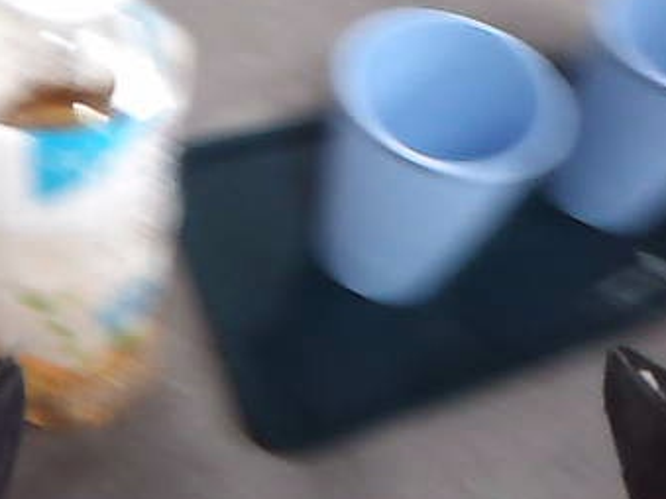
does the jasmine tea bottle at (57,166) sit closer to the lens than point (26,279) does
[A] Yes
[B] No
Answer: A
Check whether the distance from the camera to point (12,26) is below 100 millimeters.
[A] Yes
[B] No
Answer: B
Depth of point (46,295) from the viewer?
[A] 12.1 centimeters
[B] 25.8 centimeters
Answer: B
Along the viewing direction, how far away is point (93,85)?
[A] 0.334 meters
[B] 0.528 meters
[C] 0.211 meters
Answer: C
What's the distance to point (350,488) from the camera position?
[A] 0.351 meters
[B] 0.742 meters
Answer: A
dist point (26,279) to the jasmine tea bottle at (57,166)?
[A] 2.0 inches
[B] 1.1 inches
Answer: A
